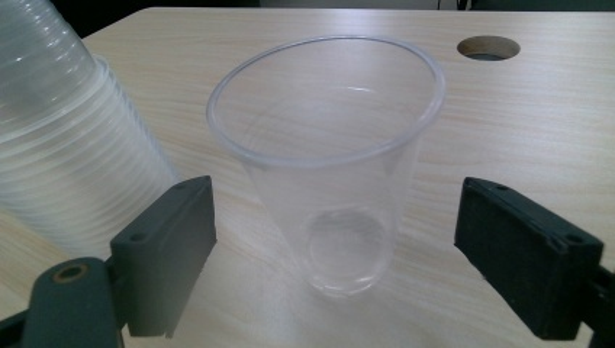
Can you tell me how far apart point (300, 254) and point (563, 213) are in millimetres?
131

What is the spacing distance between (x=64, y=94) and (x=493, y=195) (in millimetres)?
148

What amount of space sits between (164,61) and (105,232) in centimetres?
28.1

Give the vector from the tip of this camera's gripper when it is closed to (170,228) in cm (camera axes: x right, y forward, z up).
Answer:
(-4.0, -4.2, -0.6)

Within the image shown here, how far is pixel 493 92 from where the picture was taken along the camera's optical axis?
23.1 cm

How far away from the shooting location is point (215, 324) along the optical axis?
142 mm

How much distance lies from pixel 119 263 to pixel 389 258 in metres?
0.120

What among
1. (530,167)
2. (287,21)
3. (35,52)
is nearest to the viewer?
(35,52)

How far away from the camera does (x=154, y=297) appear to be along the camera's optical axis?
0.067 m

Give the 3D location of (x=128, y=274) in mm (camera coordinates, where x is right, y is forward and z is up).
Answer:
(-37, 64, -21)

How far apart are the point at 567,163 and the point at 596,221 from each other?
4.0 centimetres

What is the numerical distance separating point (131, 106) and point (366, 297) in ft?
0.464

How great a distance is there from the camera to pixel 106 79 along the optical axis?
0.440 feet

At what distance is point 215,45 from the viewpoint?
0.376 meters

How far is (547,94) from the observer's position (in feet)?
0.717

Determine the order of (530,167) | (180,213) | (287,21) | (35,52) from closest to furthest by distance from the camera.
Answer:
(180,213) → (35,52) → (530,167) → (287,21)

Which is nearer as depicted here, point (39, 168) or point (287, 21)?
point (39, 168)

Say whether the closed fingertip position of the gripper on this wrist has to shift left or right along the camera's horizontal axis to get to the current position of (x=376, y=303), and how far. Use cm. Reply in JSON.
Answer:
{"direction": "right", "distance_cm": 2.2}

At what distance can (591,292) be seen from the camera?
6.3 cm

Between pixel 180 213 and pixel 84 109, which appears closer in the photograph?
pixel 180 213

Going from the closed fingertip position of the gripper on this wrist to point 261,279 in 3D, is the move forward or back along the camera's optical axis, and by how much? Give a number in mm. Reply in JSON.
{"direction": "forward", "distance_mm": 42}

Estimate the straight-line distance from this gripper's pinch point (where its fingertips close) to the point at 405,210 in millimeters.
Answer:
73

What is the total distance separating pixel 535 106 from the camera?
0.697 ft

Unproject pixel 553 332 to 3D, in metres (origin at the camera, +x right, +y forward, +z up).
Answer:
(0.054, 0.068, -0.035)

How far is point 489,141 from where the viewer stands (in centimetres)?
19.6

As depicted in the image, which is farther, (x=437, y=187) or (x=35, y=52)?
(x=437, y=187)

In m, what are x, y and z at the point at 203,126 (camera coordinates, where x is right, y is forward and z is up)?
(-0.084, 0.257, 0.038)
